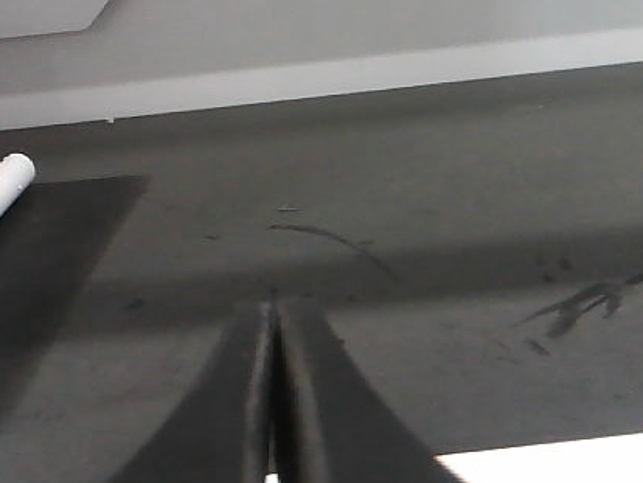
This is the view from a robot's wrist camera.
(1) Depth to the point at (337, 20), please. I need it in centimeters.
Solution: Roughly 99.9 cm from the viewpoint.
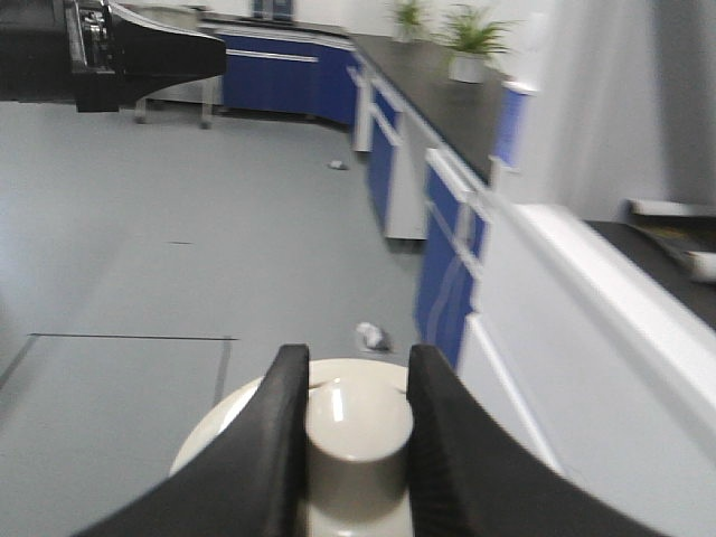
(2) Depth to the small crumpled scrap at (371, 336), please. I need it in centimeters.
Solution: Roughly 191.0 cm from the viewpoint.
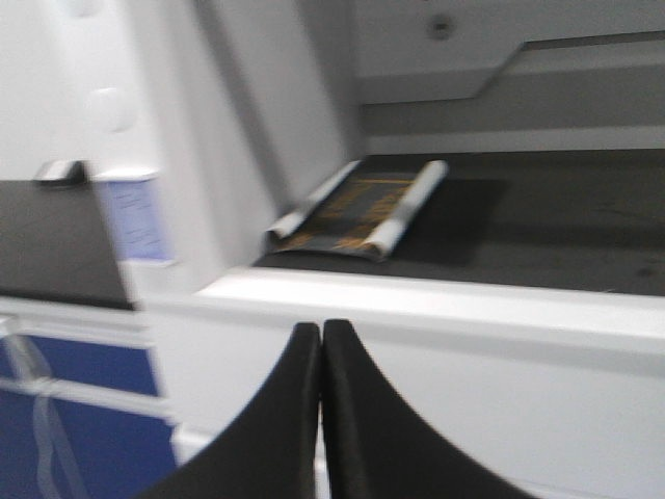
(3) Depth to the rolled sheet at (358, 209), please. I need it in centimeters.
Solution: Roughly 87.6 cm from the viewpoint.
